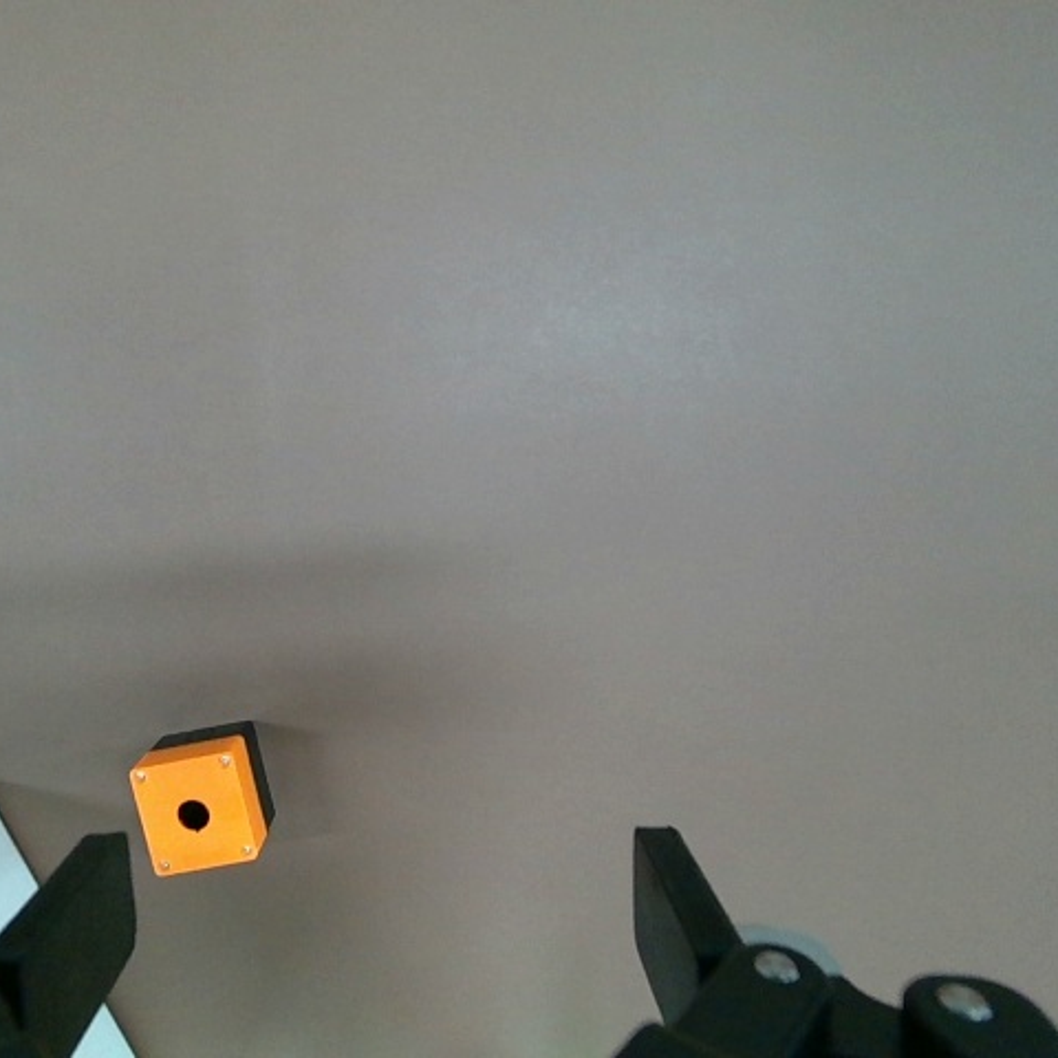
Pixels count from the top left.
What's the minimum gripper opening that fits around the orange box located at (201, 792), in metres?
That'd be about 0.09 metres.

